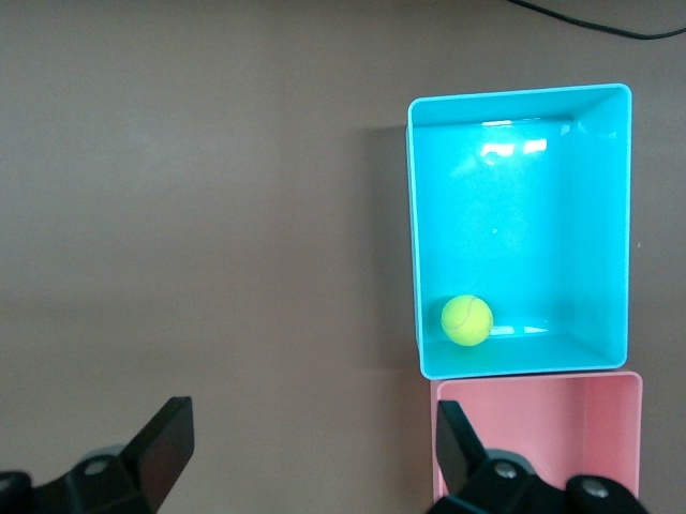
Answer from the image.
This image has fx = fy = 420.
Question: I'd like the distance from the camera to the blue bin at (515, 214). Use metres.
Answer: It's about 0.560 metres away.

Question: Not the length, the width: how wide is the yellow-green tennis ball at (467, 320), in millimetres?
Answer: About 66 millimetres across.

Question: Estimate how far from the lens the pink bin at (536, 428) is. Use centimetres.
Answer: Depth: 59.5 centimetres.

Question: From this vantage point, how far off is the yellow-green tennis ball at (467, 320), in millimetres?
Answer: Looks like 525 millimetres.

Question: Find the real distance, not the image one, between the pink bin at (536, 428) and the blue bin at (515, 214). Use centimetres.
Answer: approx 31.1 centimetres

